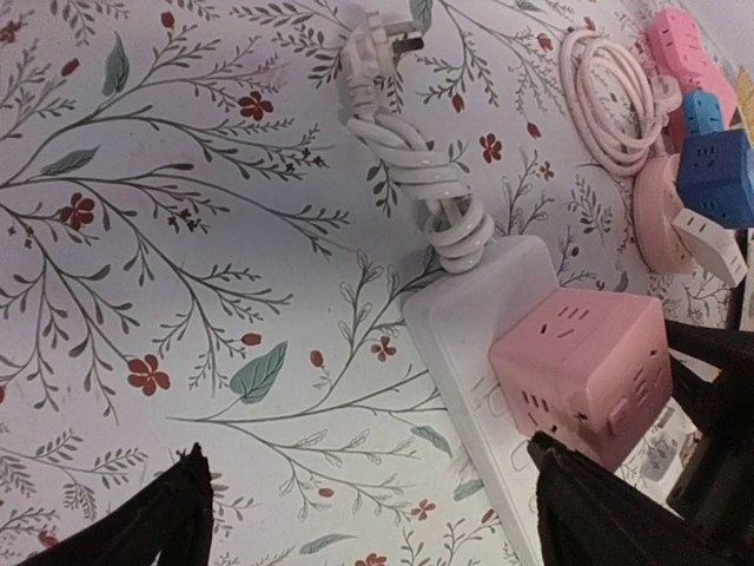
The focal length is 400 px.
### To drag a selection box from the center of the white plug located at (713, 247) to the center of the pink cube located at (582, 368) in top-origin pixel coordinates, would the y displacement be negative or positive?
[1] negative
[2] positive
[2] positive

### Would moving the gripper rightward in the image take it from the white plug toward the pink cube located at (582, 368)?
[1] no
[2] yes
[1] no

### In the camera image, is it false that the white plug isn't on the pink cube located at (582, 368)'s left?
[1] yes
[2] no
[2] no

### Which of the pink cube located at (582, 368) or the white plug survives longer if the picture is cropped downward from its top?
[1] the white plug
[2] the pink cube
[2] the pink cube

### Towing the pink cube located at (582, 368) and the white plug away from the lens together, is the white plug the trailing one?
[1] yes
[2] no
[2] no

